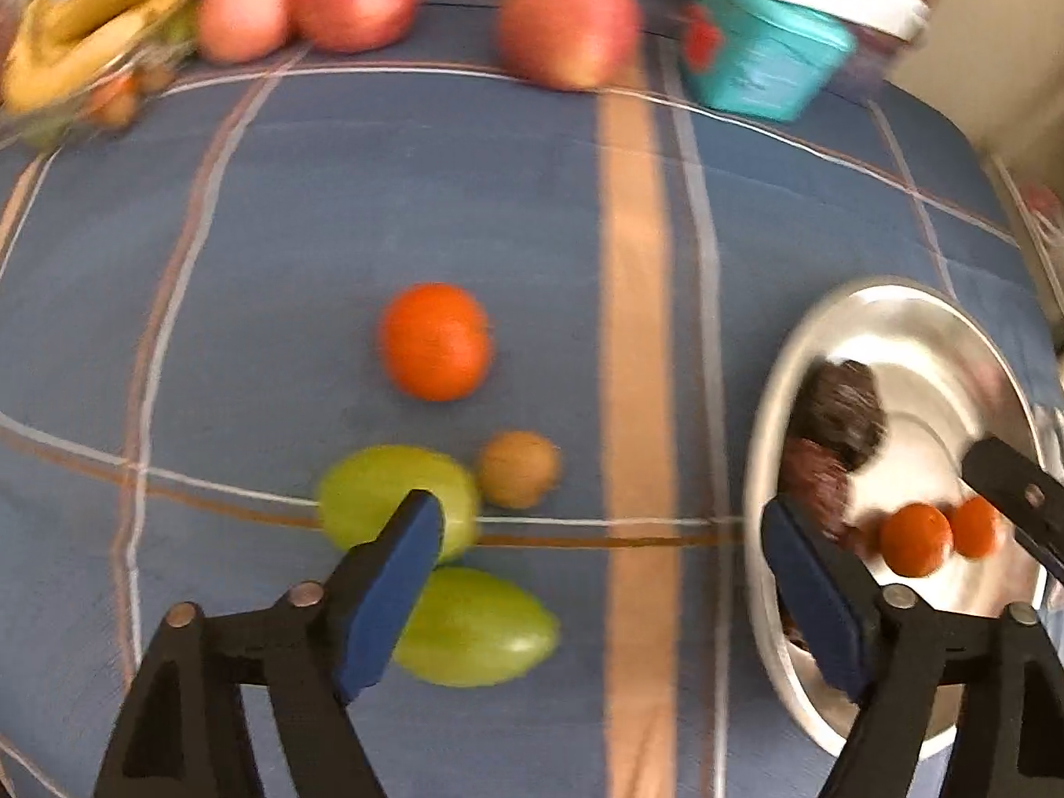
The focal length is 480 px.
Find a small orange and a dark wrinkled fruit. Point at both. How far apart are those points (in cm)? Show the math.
Small orange: at (433, 344), depth ≈ 13.9 cm
Dark wrinkled fruit: at (813, 475), depth ≈ 15.4 cm
Offset in the image plane ≈ 13.3 cm
Depth offset = 15.4 − 13.9 = 1.5 cm
Total distance = √(offset in the image plane² + depth offset²) = √(13.3² + 1.5²) = 13.4 cm
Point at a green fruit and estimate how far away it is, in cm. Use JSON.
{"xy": [473, 631], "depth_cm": 11.6}
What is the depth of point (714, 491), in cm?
17.7
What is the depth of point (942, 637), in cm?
5.2
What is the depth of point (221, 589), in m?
0.120
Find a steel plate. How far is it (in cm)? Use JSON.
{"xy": [948, 390], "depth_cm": 22.3}
